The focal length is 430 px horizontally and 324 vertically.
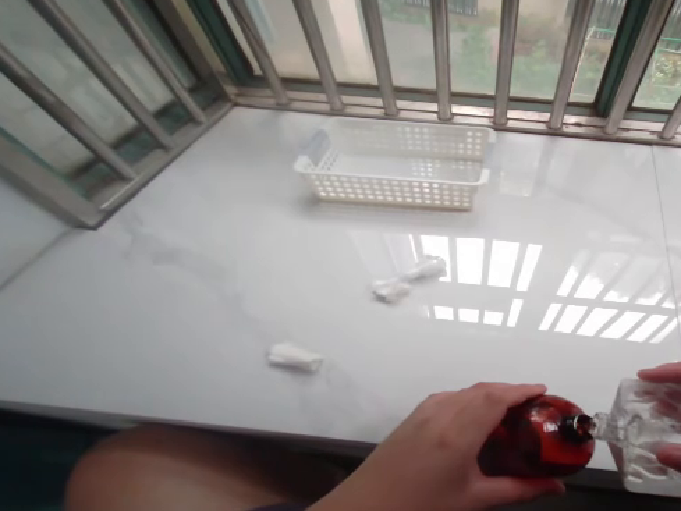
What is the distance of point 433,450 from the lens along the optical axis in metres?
0.281

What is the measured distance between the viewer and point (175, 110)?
0.876 meters

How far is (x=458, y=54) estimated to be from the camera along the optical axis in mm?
3644

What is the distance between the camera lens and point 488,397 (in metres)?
0.291

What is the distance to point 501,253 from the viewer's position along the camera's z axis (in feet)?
3.682

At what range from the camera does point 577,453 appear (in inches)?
10.69

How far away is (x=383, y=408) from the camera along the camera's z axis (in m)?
0.457

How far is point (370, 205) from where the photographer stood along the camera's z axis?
0.649m

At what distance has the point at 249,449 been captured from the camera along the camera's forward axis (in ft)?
2.070
